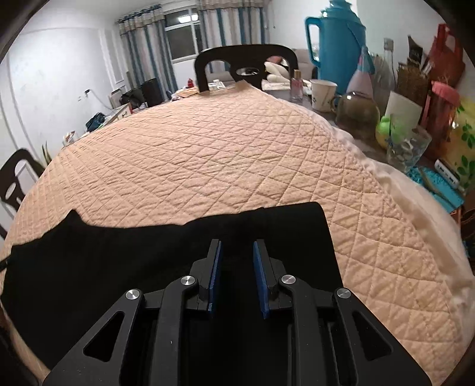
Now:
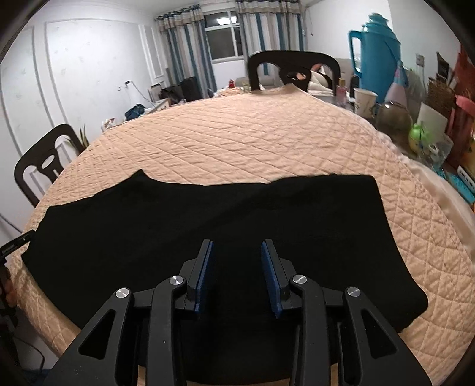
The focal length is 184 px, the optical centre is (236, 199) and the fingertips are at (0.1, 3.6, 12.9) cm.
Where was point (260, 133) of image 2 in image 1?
[194, 148]
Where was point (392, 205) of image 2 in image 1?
[350, 232]
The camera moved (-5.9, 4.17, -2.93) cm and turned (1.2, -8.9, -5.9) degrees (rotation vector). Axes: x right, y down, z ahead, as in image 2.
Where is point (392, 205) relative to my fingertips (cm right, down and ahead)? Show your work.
Match in image 1: (350, 232)
Lens distortion: too large to triangulate
Estimated depth ~ 16.4 cm
Right of the camera ~ 19.2 cm
Down from the camera ~ 0.7 cm
From the fingertips = (right, down, depth) - fingertips = (19.2, 0.7, 16.4) - (0.1, 3.6, 12.9) = (19.1, -2.9, 3.5) cm
Between the fingers? no
